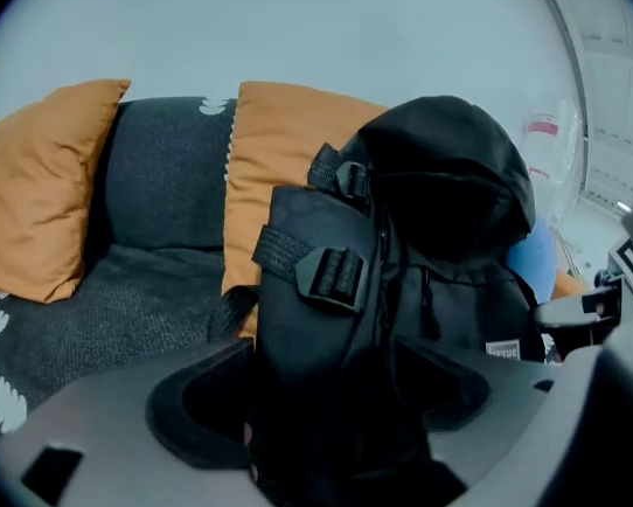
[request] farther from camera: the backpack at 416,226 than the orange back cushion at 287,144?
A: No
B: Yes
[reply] A
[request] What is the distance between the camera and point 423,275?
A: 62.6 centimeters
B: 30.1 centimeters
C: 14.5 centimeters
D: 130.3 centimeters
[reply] C
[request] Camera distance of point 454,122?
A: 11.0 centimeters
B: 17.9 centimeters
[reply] A
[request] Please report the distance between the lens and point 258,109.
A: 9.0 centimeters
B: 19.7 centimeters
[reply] B
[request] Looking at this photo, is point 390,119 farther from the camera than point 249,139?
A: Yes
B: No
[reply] B
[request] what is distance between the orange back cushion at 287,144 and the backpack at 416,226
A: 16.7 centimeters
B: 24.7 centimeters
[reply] A
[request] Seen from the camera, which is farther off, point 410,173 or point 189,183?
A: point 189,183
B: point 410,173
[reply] A
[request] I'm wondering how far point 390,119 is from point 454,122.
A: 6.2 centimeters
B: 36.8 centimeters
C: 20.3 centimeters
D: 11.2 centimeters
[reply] A
